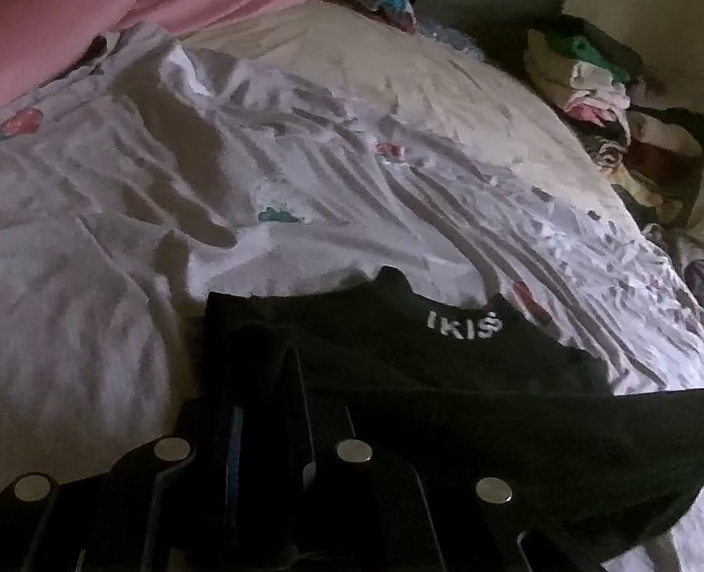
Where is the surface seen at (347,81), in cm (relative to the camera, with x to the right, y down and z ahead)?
(0.3, -38.4, 79.2)

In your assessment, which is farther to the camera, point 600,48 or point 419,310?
point 600,48

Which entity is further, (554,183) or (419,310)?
(554,183)

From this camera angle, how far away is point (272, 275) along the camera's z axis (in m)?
0.330

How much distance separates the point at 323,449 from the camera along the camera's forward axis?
0.085 metres

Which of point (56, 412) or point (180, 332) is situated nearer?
point (56, 412)

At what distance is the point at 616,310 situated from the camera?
1.918 ft

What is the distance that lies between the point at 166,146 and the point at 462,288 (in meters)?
0.328

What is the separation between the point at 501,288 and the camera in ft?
1.501

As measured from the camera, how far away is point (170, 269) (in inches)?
11.18

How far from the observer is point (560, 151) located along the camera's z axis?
1.129 meters

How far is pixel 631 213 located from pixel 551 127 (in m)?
0.662

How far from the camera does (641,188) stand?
1.625 metres

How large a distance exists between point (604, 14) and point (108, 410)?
2.706 m

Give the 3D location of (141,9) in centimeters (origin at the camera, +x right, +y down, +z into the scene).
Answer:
(-31.8, -44.7, 56.2)

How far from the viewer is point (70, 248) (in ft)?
0.872

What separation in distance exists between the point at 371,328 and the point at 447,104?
2.585 feet
